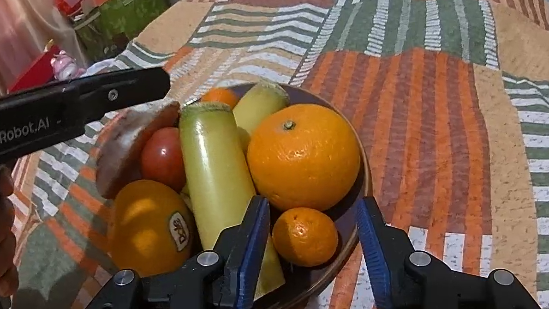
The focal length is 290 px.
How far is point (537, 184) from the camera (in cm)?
15.1
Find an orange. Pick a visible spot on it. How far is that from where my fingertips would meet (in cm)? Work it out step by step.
Where the fingertips would meet: at (313, 215), depth ≈ 12.9 cm
Orange: at (305, 149), depth ≈ 14.6 cm
Ahead = object depth − fingertip depth = 14.6 − 12.9 = 1.7 cm
Right of the fingertips ≈ -0.4 cm
Down from the fingertips ≈ -3.0 cm
Distance = √(ahead² + right² + down²) = √(1.7² + (-0.4)² + (-3.0)²) = 3.5 cm
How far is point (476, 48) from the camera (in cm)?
25.3
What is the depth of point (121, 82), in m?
0.11
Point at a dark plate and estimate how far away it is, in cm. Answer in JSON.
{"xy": [305, 283], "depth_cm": 13.6}
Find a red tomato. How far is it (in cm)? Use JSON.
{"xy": [161, 158], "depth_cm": 17.4}
